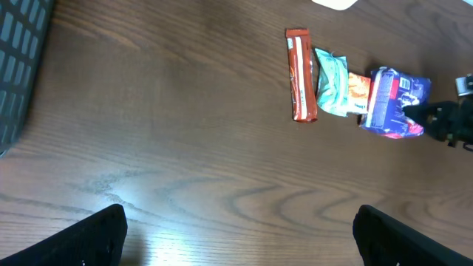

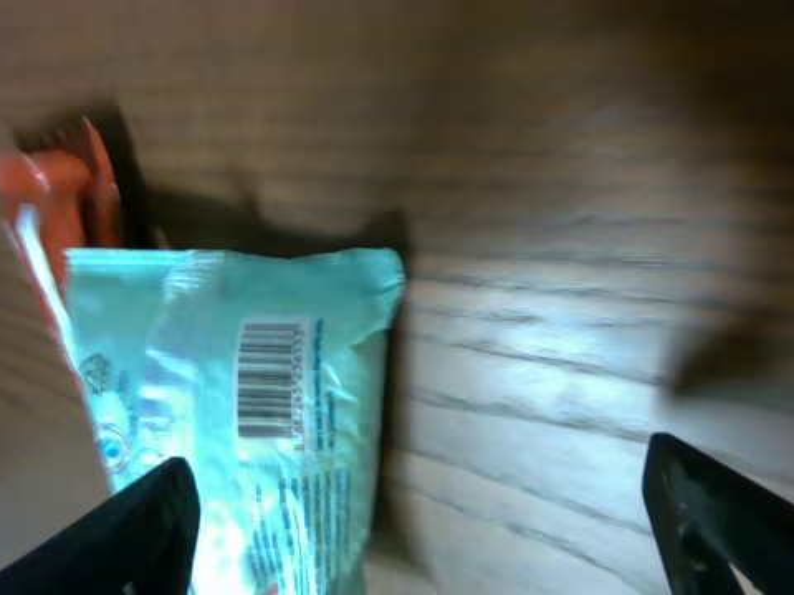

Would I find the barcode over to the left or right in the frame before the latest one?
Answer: right
